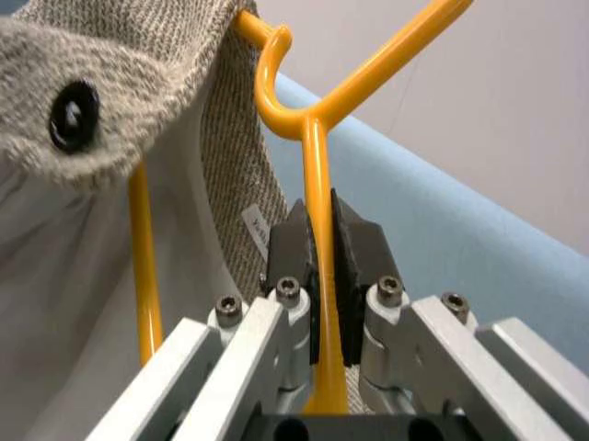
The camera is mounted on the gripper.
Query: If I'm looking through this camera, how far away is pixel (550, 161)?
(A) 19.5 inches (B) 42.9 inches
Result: A
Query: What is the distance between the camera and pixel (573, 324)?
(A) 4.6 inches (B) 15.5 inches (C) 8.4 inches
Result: B
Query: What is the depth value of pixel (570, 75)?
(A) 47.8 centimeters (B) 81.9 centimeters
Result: A
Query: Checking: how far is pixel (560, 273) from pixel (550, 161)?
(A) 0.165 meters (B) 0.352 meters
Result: A
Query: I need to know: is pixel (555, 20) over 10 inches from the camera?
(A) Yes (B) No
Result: A
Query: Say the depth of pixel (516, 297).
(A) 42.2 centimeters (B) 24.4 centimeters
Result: A
